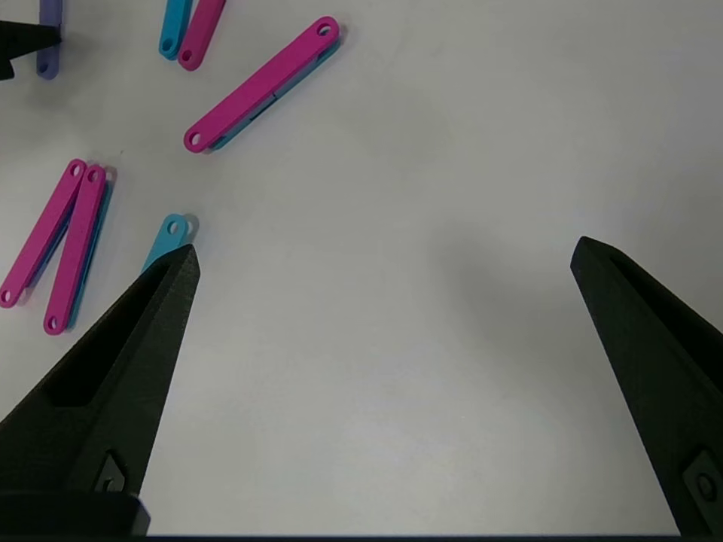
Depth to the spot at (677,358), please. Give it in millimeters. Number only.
85
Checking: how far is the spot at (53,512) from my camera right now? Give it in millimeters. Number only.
62
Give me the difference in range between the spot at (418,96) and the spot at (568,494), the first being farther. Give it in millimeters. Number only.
64
